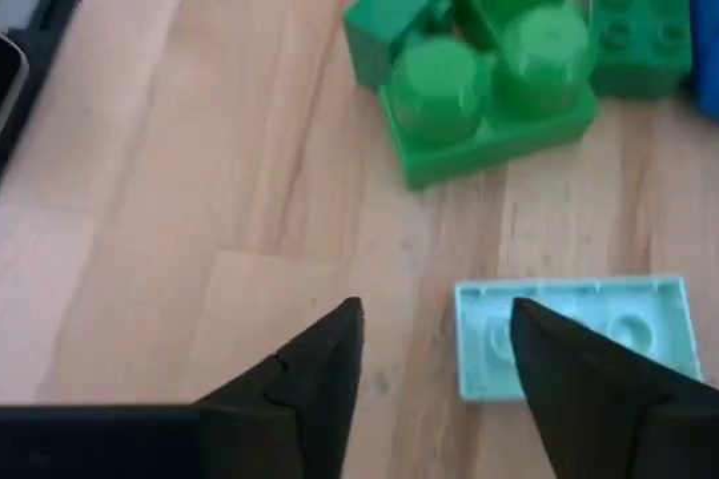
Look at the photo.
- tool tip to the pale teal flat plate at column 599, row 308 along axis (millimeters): 16
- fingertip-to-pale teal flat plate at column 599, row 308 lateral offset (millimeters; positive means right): 50
